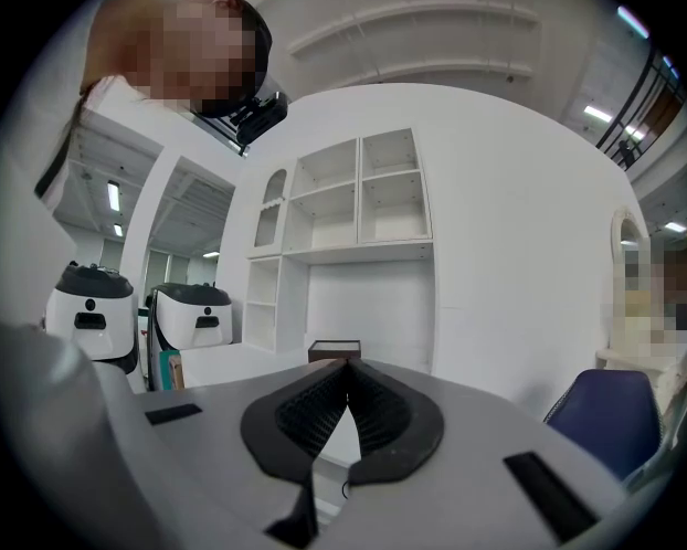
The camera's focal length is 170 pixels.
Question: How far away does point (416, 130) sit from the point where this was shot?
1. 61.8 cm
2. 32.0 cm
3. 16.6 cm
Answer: 1

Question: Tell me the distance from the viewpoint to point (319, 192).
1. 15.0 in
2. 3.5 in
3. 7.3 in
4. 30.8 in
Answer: 4

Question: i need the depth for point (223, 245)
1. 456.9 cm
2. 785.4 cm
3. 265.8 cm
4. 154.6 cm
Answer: 4

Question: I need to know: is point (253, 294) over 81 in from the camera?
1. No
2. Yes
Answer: 1

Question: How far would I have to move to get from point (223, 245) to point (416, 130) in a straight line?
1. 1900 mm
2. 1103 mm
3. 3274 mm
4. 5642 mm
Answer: 1

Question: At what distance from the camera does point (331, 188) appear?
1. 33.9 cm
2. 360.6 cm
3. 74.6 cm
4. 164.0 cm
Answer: 3

